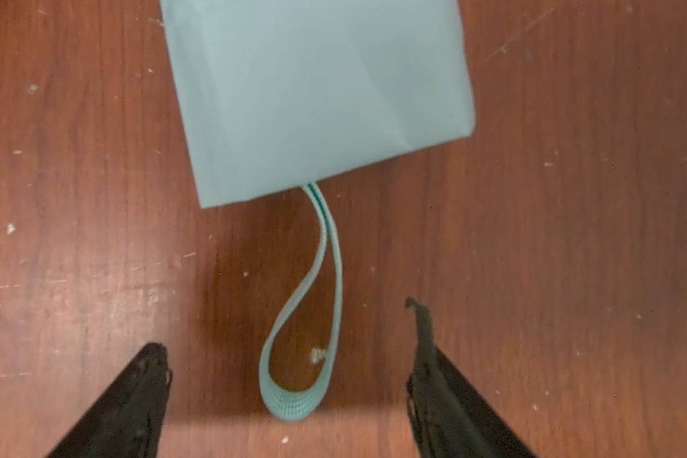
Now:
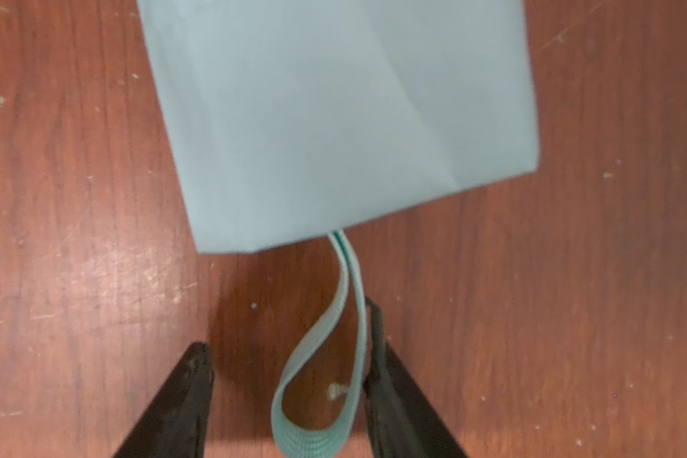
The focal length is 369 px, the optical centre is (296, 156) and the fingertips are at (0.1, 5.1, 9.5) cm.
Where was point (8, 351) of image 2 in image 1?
[22, 313]
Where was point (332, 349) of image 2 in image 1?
[314, 313]
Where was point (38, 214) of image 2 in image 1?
[58, 187]
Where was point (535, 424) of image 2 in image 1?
[496, 389]
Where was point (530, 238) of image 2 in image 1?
[484, 217]
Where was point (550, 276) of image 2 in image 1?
[503, 251]
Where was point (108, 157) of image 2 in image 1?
[123, 139]
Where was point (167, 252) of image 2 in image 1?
[170, 225]
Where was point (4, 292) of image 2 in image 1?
[22, 258]
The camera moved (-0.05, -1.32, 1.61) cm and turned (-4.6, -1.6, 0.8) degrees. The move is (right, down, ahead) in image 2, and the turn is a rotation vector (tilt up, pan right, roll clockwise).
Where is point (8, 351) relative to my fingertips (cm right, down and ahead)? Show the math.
In image 1: (22, 313)
Lens distortion: small
Without the rotation = (22, 313) rotated by (4.6, 1.6, -0.8) degrees = (47, 280)
Shift in y = 280 - 351 = -71 px
Pixels from centre = 280 - 156 = 124 px
Depth = (focal length × move down - pixels from centre × move ahead) / shift = (369 × (-1.32) - 124 × 1.61) / (-71) = (-487.08 - 199.64) / (-71) = -686.72 / (-71) = 9.7 cm
Right of the camera ≈ -7.6 cm
Down from the camera ≈ 4.8 cm
From the fingertips = (right, down, depth) - fingertips = (-7.6, 4.8, 9.7) - (0.1, 5.1, 9.5) = (-7.7, -0.3, 0.2) cm
Would the fingertips close on that exact spot? no
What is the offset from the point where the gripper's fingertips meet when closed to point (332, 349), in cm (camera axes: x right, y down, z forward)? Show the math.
In image 1: (314, 313)
Lens distortion: small
Without the rotation = (314, 313) rotated by (4.6, 1.6, -0.8) degrees = (326, 279)
Shift in y = 279 - 349 = -70 px
Pixels from centre = 279 - 156 = 123 px
Depth = (focal length × move down - pixels from centre × move ahead) / shift = (369 × (-1.32) - 123 × 1.61) / (-70) = (-487.08 - 198.03) / (-70) = -685.11 / (-70) = 9.8 cm
Right of the camera ≈ 1.0 cm
Down from the camera ≈ 4.8 cm
From the fingertips = (right, down, depth) - fingertips = (1.0, 4.8, 9.8) - (0.1, 5.1, 9.5) = (0.9, -0.3, 0.3) cm
Would the fingertips close on that exact spot? yes
